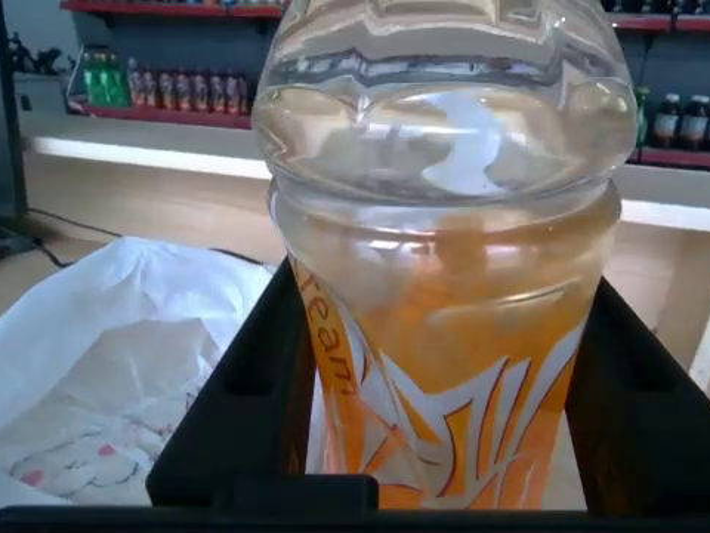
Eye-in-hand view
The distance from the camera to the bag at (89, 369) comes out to 46cm.
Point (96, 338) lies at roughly 46cm from the camera.
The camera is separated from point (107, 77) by 188cm.
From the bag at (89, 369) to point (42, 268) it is 30cm.
